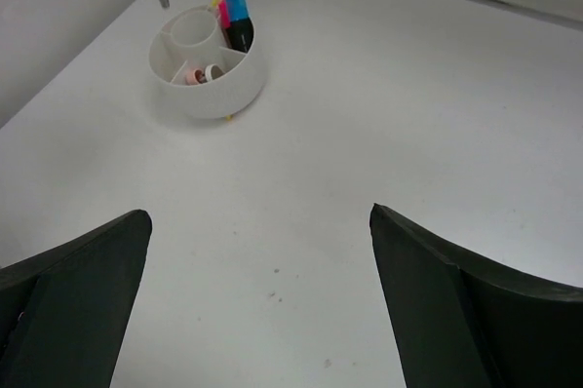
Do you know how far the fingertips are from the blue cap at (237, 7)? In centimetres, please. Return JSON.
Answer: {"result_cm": 40.9}
